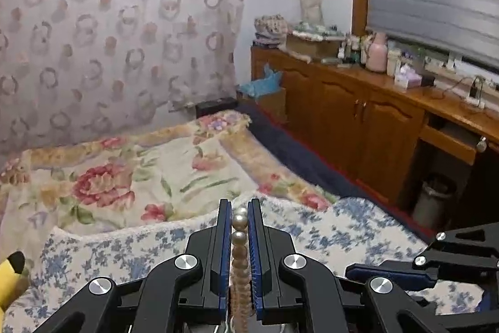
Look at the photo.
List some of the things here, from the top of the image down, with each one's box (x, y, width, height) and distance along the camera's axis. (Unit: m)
- pink thermos: [365, 33, 23, 40]; 1.499 m
- cardboard box: [286, 33, 54, 27]; 1.687 m
- blue plastic bag: [238, 63, 44, 35]; 1.977 m
- tissue box: [394, 72, 28, 17]; 1.281 m
- cardboard box: [238, 87, 49, 37]; 1.969 m
- trash can: [412, 173, 44, 56]; 1.329 m

